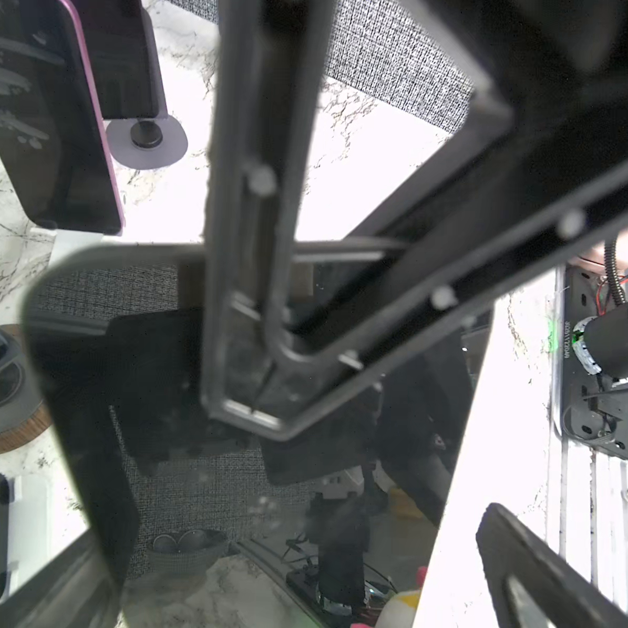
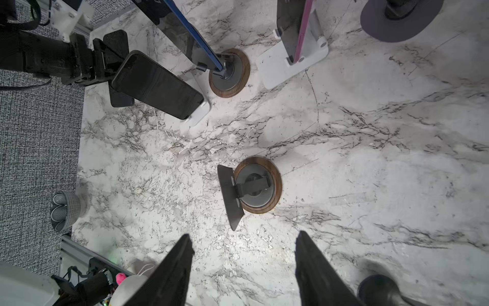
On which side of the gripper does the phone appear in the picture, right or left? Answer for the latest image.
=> Left
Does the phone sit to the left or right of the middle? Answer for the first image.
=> Left
